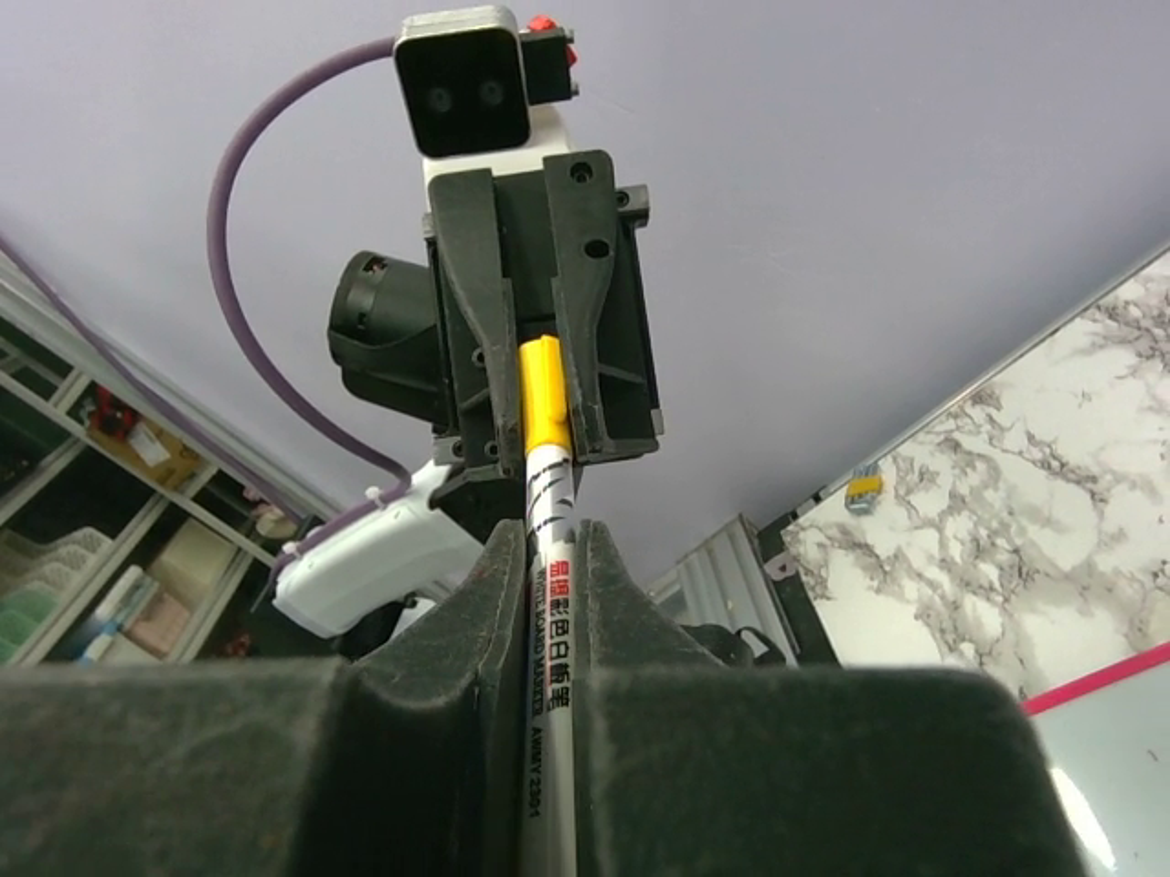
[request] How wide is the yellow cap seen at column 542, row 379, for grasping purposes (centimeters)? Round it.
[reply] 1 cm
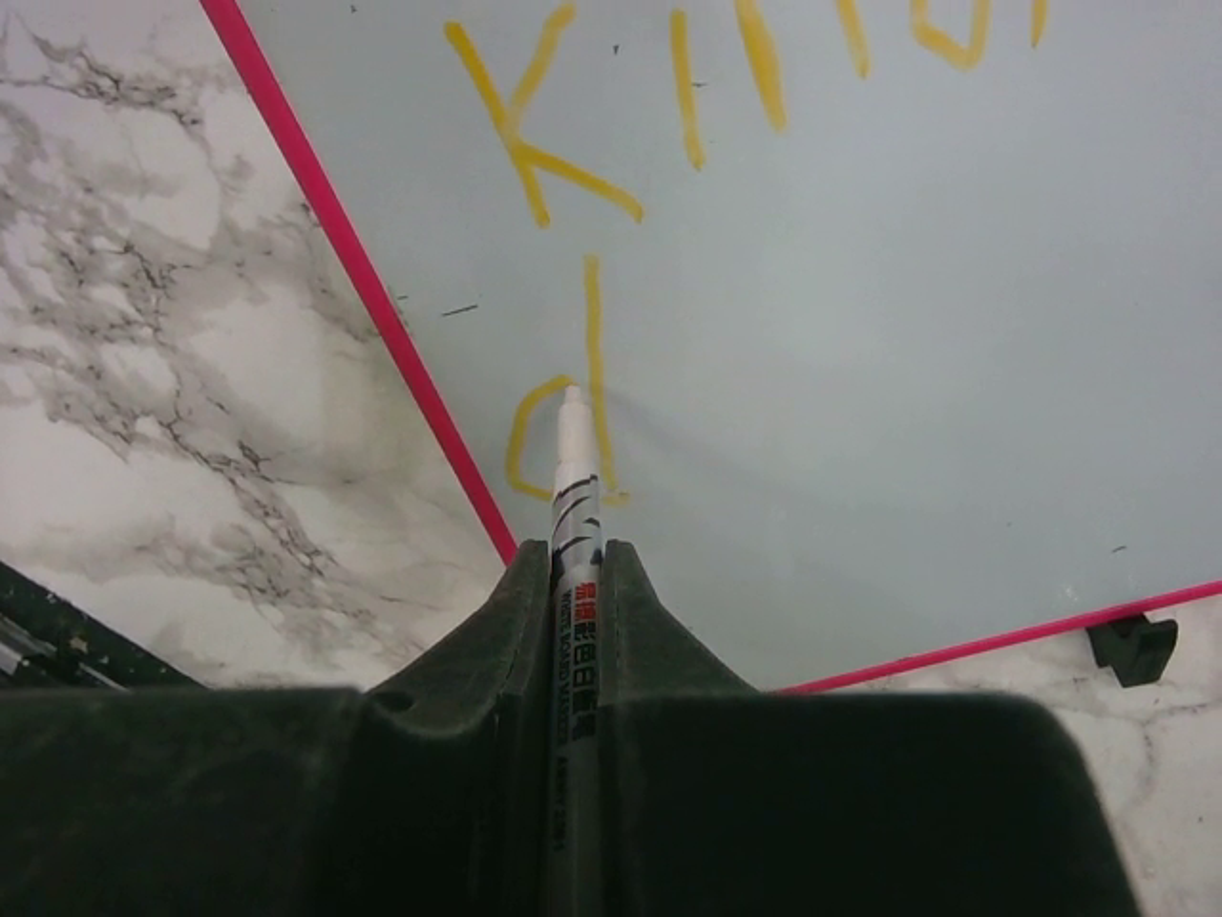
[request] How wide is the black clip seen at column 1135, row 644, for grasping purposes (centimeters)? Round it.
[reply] 3 cm
